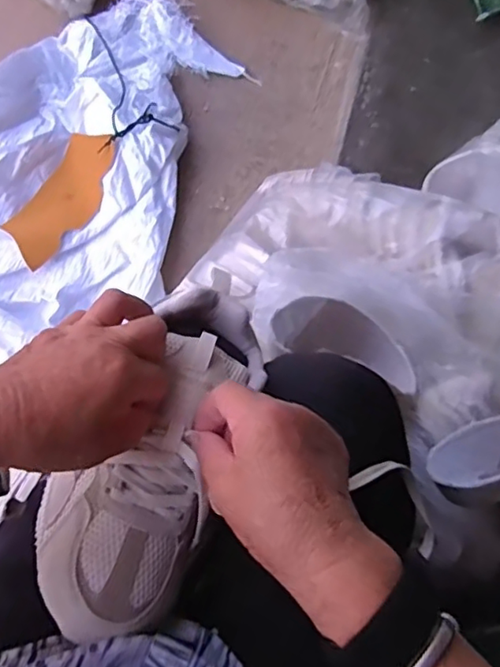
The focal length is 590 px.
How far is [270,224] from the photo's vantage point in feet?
2.45

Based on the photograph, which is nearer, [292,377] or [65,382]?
[65,382]

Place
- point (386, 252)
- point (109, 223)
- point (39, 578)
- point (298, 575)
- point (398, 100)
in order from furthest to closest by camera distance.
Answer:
point (398, 100), point (109, 223), point (386, 252), point (39, 578), point (298, 575)

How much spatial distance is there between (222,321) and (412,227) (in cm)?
39.9

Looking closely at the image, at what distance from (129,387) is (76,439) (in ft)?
0.14

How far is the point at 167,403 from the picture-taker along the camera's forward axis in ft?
1.24

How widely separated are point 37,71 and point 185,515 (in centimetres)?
85.1

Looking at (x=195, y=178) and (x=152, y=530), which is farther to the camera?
(x=195, y=178)

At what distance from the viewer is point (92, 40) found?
975 mm

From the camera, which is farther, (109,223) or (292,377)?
(109,223)

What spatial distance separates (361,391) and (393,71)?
2.576 feet

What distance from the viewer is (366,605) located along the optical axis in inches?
11.23

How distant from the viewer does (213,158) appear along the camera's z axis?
0.94m

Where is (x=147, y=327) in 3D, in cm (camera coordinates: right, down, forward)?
(-6.4, -0.4, 36.0)

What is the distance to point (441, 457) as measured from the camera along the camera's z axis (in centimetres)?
58.8

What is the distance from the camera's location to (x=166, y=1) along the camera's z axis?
0.99 meters

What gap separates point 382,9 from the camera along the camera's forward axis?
1093 millimetres

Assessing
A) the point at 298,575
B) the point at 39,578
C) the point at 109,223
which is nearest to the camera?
the point at 298,575

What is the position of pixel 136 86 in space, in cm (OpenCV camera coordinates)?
(-19.3, -41.7, 94.2)

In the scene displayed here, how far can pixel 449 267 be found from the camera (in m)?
0.71

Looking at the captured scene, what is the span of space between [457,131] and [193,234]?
0.47 meters

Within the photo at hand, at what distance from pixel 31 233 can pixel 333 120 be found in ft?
1.76

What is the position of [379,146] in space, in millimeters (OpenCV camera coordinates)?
(213, -312, 973)
